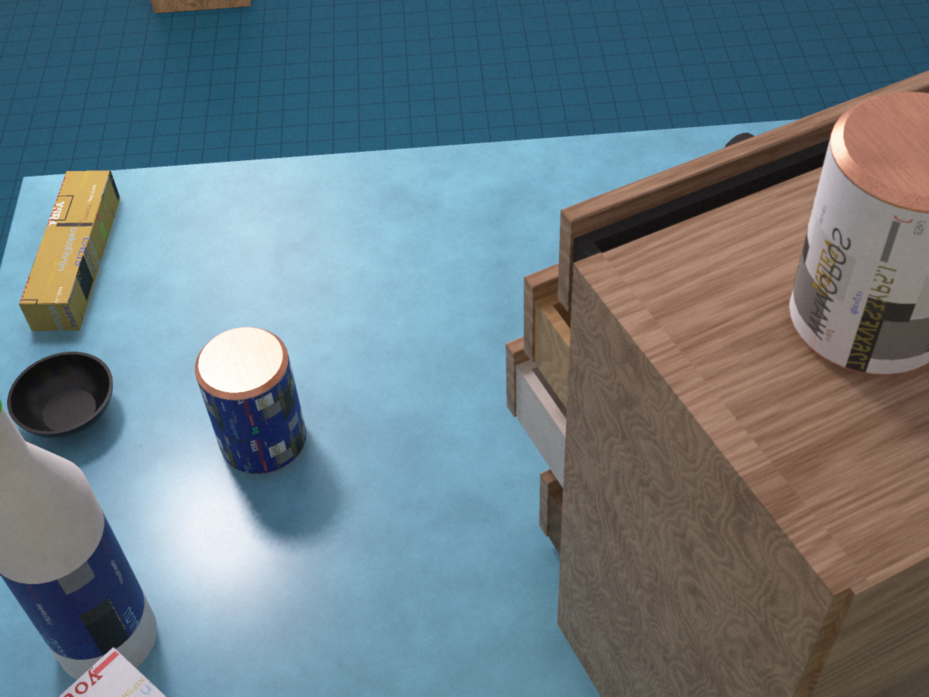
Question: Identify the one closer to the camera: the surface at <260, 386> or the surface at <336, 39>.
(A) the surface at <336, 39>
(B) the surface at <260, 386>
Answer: B

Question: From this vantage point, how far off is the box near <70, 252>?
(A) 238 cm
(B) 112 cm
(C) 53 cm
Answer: B

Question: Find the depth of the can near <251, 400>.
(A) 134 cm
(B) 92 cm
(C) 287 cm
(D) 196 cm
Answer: B

